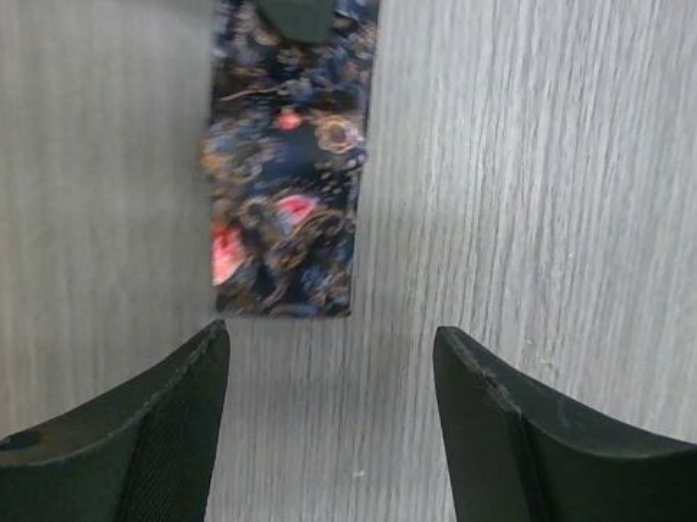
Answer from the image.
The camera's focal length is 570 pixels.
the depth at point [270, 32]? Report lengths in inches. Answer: It's roughly 5.6 inches from the lens.
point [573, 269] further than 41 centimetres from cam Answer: no
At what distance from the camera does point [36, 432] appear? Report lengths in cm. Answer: It's 7.9 centimetres away.
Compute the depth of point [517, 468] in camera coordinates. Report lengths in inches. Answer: Depth: 3.2 inches.
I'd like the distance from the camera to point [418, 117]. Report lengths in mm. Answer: Estimated at 162 millimetres.
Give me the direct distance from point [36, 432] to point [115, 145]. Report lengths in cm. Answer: Best guess: 10.1 centimetres.
